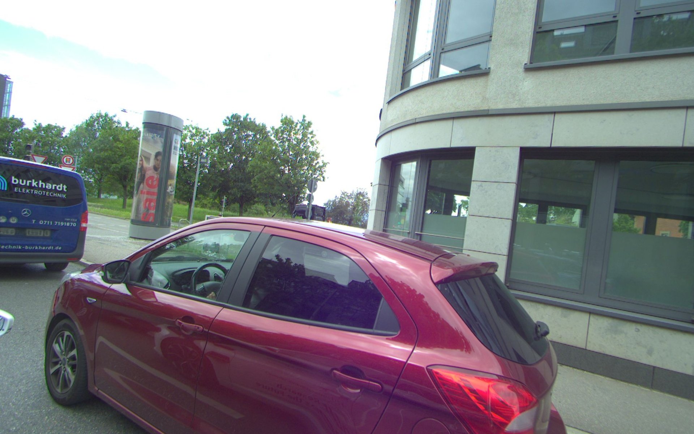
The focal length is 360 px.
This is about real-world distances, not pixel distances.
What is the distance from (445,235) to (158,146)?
1227 cm

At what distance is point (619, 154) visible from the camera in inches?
181

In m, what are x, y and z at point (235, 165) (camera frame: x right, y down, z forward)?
(-13.35, -6.93, 42.13)

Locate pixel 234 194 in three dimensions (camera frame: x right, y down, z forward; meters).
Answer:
(-12.64, -3.47, 39.47)

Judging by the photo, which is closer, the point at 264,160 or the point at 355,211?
the point at 264,160

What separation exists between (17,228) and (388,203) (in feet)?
20.0

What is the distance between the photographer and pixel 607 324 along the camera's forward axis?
174 inches

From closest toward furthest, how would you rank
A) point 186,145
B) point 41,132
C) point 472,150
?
point 472,150 → point 186,145 → point 41,132

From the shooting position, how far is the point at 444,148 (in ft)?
18.7

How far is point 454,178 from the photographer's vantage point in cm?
942

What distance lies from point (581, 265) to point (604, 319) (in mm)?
715

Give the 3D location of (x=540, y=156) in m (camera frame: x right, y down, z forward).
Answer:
(2.74, -0.96, 5.11)

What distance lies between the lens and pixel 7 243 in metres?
5.31

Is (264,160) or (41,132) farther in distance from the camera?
(41,132)

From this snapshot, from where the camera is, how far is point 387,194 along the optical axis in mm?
7197

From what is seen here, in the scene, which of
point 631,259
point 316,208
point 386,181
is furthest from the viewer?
point 316,208

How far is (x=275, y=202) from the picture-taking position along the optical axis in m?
41.8

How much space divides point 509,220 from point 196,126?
39546 millimetres

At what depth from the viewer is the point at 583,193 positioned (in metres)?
9.02

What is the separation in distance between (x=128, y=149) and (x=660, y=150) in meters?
47.8

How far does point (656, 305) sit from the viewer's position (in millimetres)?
4351

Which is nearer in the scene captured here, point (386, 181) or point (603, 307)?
point (603, 307)

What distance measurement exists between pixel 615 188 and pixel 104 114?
68429 millimetres
